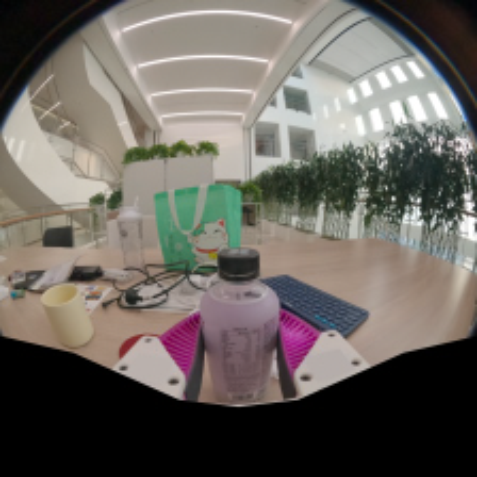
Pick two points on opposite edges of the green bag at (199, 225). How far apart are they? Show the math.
Actual span ≈ 22.1 cm
Edges: (195, 189), (205, 263)
Apparent span = √((205 − 195)² + (263 − 189)²) = 75 px
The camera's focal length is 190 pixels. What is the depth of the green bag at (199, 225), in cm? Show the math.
Depth = focal length × actual span ÷ apparent span = 190 × 22.1 ÷ 75 = 56.0 cm
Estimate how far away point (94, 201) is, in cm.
265.5
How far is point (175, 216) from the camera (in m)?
0.536
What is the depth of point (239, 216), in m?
0.639
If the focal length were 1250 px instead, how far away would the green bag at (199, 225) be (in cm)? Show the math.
Depth = focal length × actual span ÷ apparent span = 1250 × 22.1 ÷ 75 = 368.3 cm
